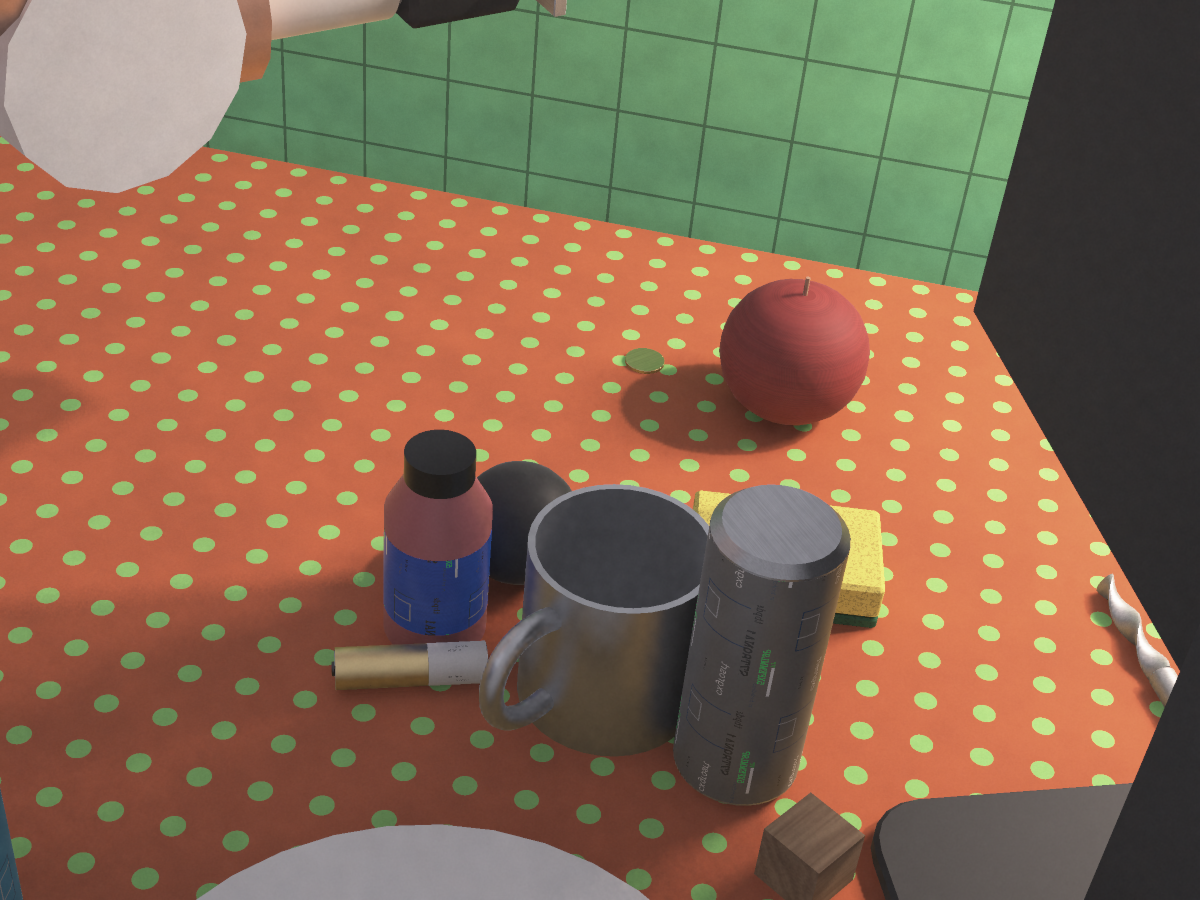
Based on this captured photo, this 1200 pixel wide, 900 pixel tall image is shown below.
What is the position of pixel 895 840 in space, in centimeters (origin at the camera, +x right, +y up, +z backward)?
(11.8, -15.6, -68.6)

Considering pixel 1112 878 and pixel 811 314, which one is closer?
pixel 1112 878

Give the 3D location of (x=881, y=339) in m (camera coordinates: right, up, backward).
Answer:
(0.161, 0.063, -0.980)

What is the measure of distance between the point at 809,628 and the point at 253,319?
0.428 metres

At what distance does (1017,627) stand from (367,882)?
1.094ft

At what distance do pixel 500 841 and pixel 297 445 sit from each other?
28.0 centimetres

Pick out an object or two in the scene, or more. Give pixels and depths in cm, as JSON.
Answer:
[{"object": "can", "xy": [758, 641], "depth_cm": 64.2}, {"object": "battery", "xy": [409, 665], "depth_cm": 73.0}]

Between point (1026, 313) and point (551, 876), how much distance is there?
0.301m

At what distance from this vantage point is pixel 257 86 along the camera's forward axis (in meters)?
1.153

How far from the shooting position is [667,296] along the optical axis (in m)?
0.997

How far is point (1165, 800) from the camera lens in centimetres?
56.1

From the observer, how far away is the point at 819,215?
1.119m

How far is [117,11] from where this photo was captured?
59.3 centimetres

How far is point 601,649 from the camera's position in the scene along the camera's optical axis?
0.682m

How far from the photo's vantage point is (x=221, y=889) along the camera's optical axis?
0.629 meters

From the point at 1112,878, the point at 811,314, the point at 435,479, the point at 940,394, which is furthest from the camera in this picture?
the point at 940,394

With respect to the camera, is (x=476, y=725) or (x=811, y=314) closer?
(x=476, y=725)

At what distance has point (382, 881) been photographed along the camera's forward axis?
0.645 metres
